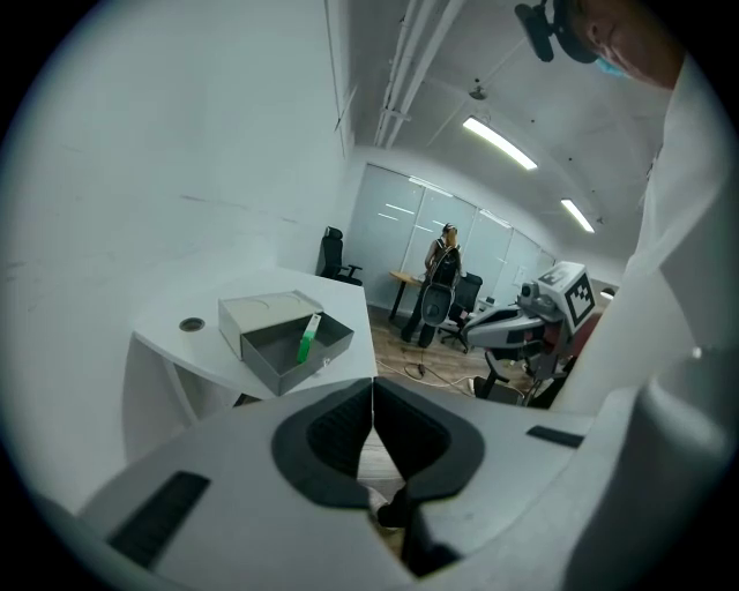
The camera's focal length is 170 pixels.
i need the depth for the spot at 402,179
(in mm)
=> 2301mm
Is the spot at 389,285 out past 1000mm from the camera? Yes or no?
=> yes
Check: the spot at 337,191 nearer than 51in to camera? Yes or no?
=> no
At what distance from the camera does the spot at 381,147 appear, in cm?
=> 210.9cm
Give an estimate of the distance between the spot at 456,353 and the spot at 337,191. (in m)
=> 2.593m
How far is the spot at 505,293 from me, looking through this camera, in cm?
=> 301.8cm
